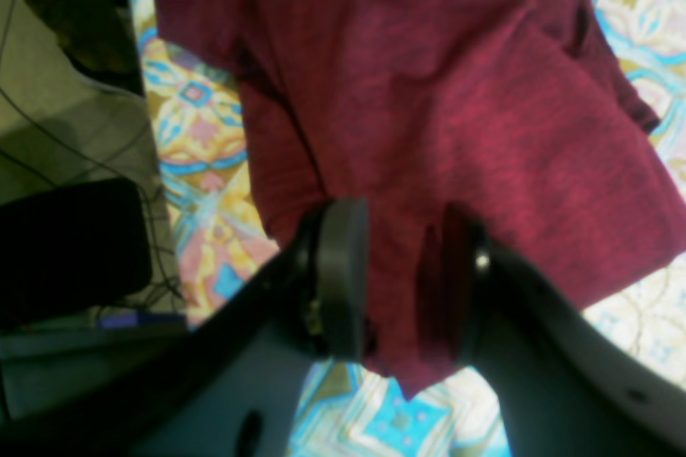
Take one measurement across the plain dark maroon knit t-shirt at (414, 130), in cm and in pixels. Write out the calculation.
True size ≈ 19.8 cm
Opposite edges: (260, 214), (600, 30)
Size in the image = √((600 - 260)² + (214 - 30)²) = 387 px
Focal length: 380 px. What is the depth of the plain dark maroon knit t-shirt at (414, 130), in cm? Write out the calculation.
Depth = focal length × true size / size in the image = 380 × 19.8 / 387 = 19.4 cm
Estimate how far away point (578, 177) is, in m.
0.18
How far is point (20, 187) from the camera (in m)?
0.95
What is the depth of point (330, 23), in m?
0.19
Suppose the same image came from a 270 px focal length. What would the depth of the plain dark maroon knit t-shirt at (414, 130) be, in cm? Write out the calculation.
Depth = focal length × true size / size in the image = 270 × 19.8 / 387 = 13.8 cm
